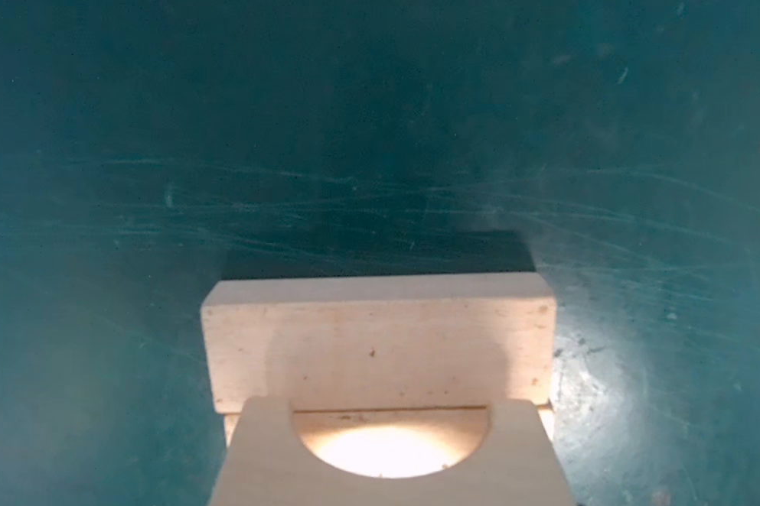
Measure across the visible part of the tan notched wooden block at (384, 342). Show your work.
True span ≈ 7.3 cm
Edges: (207, 348), (553, 338)
Span in pixels = √((553 - 207)² + (348 - 338)²) = 346 px
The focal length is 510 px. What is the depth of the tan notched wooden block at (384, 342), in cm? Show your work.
Depth = focal length · true span / span in pixels = 510 · 7.3 / 346 = 10.8 cm
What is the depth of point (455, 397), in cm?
10.9
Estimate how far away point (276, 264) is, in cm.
11.8
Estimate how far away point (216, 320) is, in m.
0.107
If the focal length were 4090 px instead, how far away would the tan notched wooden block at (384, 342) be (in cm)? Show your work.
Depth = focal length · true span / span in pixels = 4090 · 7.3 / 346 = 86.3 cm
